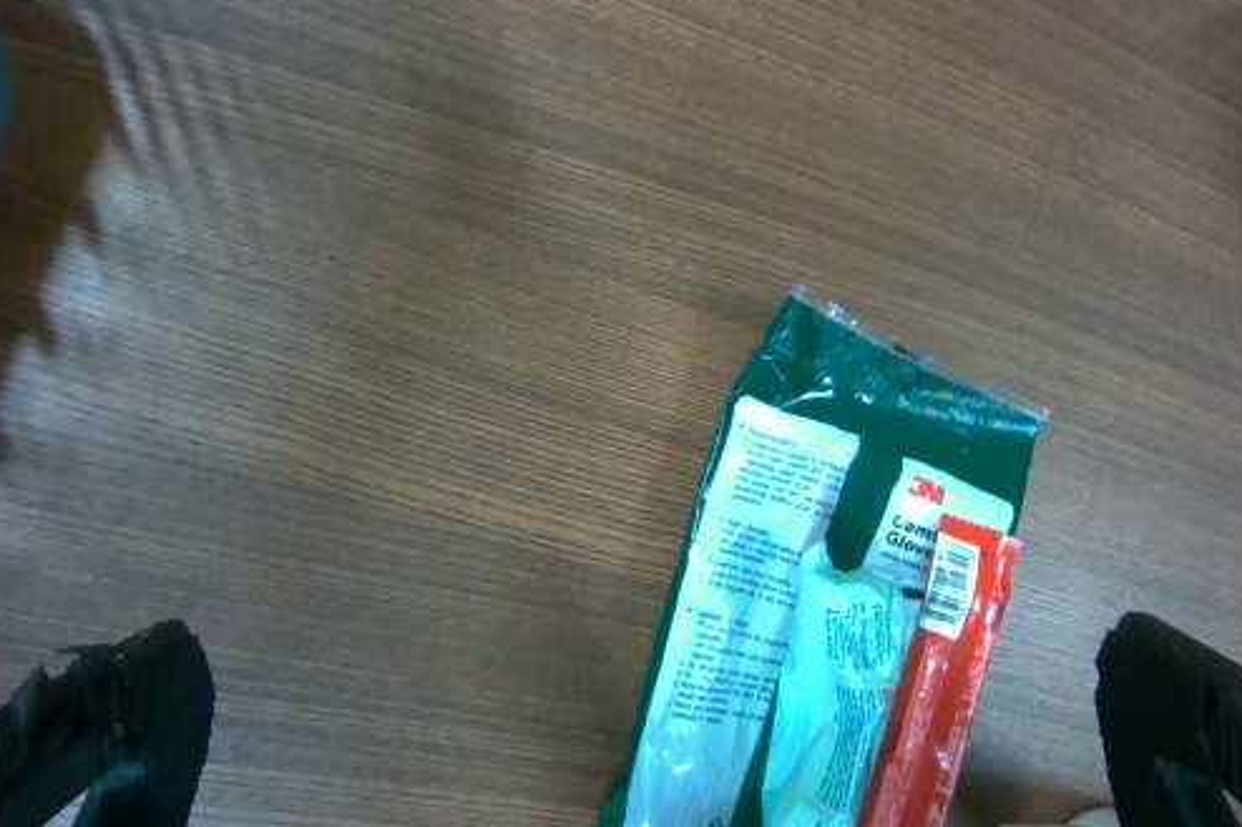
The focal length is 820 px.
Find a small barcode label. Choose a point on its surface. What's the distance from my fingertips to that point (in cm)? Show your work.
Where the fingertips would meet: at (665, 666), depth: about 9.5 cm
Small barcode label: at (954, 576), depth: about 27.9 cm
Ahead = object depth - fingertip depth = 27.9 - 9.5 = 18.4 cm
Right of the fingertips: about 9.7 cm
Down from the fingertips: about 3.5 cm
Total distance = sqrt(ahead^2 + right^2 + down^2) = sqrt(18.4^2 + 9.7^2 + 3.5^2) = 21.1 cm
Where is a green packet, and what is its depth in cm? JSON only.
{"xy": [863, 448], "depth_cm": 31.3}
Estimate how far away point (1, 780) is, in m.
0.06
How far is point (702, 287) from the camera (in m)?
0.31
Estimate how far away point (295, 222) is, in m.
0.28
